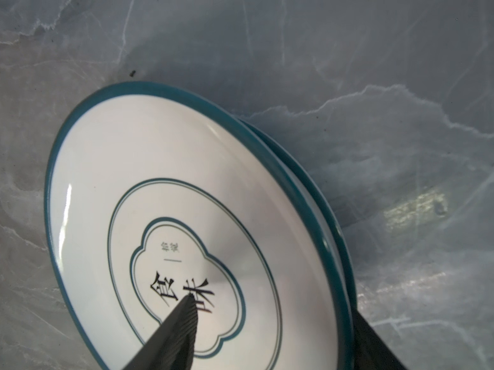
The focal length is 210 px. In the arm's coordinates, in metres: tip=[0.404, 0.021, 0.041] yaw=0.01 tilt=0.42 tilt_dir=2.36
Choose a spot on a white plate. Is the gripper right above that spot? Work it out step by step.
White plate: pixel (178, 210)
Spot straight below the gripper: (270, 293)
Error right in the image ≈ -0.051 m
Error up in the image ≈ 0.035 m
Image right, in the arm's axes = (cos(yaw), sin(yaw)) = (cos(0.01), sin(0.01)) = (1.000, 0.010)
Image up, in the arm's axes = (-sin(yaw), cos(yaw)) = (-0.010, 1.000)
Move = error right × image right + error up × image up = -0.051 × (1.000, 0.010) + 0.035 × (-0.010, 1.000) = (-0.051, 0.034) m
New position = tip + move = (0.404, 0.021) + (-0.051, 0.034) = (0.353, 0.055) m
Distance to move = √((-0.051)² + 0.034²) = 0.061 m
Lined up (within 0.02 m)? 0.061 ≥ 0.02, so no
